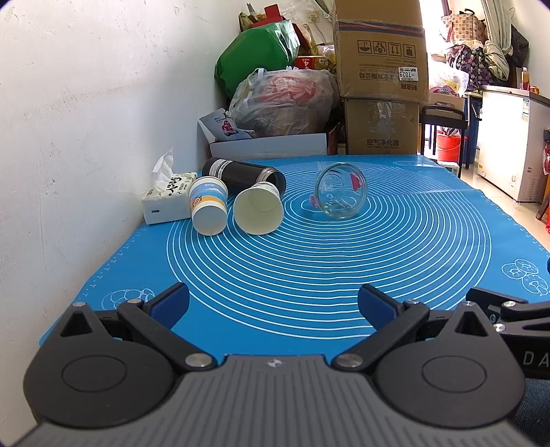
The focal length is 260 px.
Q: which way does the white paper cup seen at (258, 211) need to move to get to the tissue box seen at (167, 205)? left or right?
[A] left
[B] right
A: [A] left
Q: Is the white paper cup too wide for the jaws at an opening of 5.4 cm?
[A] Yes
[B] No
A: [A] Yes
